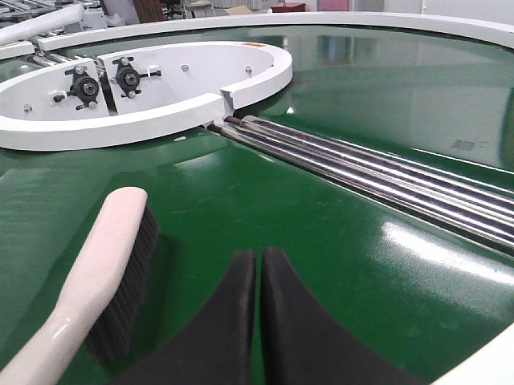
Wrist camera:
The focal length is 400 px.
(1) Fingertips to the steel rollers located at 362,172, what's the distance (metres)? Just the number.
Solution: 0.376
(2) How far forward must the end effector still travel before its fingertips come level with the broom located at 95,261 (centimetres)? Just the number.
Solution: 13.3
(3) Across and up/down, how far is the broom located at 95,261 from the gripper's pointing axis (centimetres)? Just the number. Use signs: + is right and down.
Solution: (-10.8, 7.9)
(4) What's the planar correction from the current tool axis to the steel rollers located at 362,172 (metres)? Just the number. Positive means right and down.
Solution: (0.129, 0.092)
